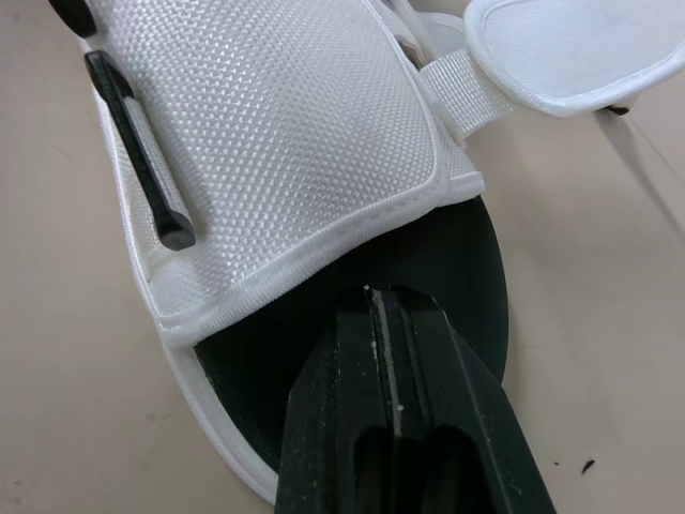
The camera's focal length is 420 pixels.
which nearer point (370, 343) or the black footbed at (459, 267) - point (370, 343)
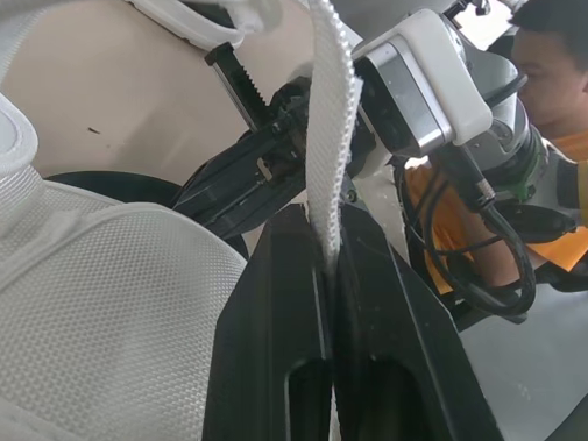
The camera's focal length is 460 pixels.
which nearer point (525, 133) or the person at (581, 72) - point (525, 133)
